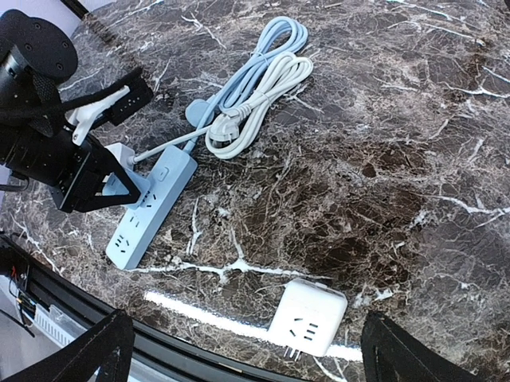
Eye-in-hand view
Operator: At which pixel can you see a white cube adapter, and how far away, in metres?
Robot: (307, 318), 0.212 m
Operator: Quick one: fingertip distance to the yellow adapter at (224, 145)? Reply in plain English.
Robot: I don't see any yellow adapter in this image.
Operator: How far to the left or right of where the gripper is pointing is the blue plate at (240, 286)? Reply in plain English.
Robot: I can't see the blue plate here.
